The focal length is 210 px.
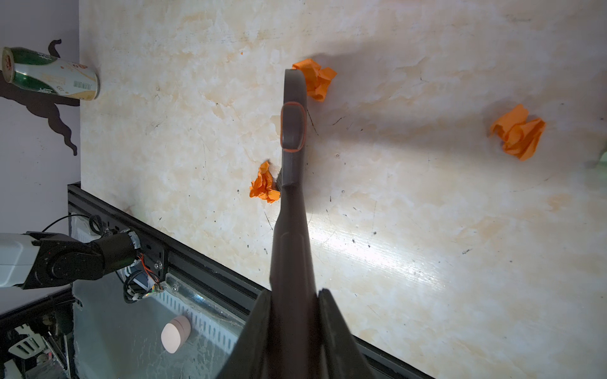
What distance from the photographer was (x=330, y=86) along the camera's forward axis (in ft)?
0.79

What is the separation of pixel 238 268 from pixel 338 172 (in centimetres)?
20.8

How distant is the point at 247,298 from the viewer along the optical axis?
320mm

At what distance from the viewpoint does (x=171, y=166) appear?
0.37 metres

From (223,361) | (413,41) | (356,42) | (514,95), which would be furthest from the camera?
(223,361)

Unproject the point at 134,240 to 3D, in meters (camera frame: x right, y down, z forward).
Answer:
(-0.308, 0.110, 0.409)

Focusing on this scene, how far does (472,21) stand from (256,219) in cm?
30.1

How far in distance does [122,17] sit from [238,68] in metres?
0.31

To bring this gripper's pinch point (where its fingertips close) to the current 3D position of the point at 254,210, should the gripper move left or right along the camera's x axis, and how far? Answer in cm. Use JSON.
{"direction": "left", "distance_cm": 5.6}

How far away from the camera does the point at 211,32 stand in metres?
0.31

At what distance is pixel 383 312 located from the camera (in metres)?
0.24

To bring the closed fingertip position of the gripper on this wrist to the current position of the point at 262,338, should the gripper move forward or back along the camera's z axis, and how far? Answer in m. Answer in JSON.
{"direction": "back", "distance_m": 0.027}

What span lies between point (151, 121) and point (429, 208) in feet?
1.47

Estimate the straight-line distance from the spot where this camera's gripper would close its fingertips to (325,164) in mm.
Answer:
175

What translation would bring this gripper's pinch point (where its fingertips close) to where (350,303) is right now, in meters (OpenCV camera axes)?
(0.067, 0.088, 0.158)

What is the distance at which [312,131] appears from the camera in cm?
25.5

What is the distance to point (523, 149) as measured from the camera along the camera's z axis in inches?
6.80

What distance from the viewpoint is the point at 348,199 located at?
24.3 cm

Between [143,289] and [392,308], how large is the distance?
1.575 ft

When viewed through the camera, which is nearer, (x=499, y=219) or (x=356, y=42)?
(x=499, y=219)

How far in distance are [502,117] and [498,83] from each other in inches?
1.29

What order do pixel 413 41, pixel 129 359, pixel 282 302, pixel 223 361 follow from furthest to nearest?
pixel 129 359 → pixel 223 361 → pixel 413 41 → pixel 282 302

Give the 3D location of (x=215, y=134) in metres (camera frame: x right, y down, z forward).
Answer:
(-0.120, -0.065, 0.322)

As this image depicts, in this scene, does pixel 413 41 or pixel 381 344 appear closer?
pixel 413 41

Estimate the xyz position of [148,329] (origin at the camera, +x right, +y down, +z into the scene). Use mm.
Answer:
(-303, 292, 441)

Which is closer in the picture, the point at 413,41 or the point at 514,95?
the point at 514,95

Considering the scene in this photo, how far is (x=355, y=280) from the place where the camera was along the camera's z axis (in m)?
0.25
